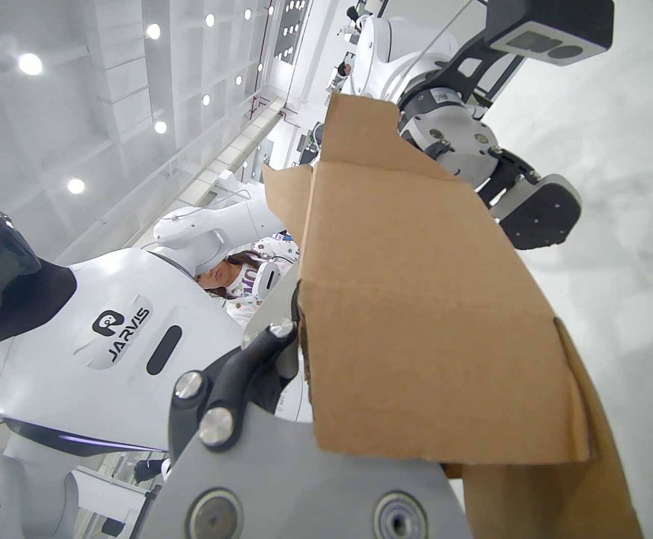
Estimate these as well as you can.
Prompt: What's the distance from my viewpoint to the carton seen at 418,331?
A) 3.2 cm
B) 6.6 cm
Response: B) 6.6 cm

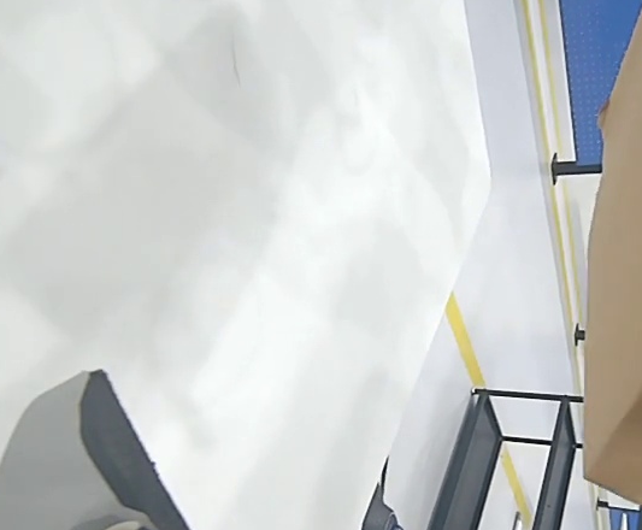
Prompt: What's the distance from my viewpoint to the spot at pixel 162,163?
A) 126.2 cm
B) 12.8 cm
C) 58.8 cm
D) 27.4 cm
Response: D) 27.4 cm

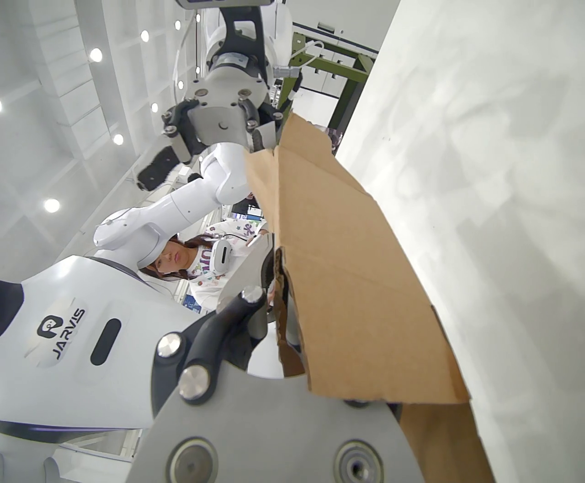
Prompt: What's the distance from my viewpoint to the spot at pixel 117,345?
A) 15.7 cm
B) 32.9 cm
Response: B) 32.9 cm

